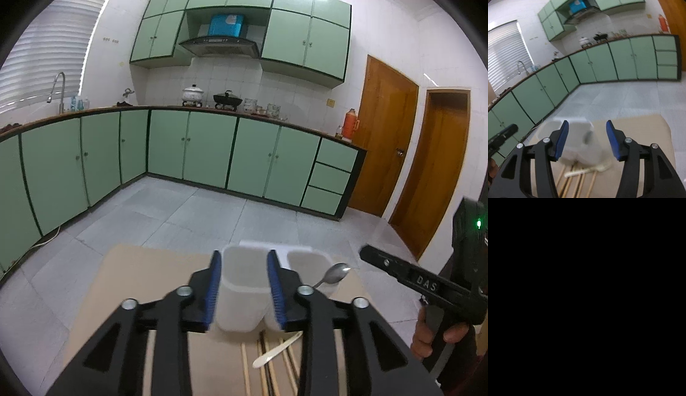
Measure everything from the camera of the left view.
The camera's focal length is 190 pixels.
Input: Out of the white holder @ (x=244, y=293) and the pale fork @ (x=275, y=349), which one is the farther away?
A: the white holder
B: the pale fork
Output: B
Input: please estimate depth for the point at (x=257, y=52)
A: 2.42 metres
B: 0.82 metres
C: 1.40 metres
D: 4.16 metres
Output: C
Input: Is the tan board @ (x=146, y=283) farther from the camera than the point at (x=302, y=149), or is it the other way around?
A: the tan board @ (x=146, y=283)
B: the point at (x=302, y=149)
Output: B
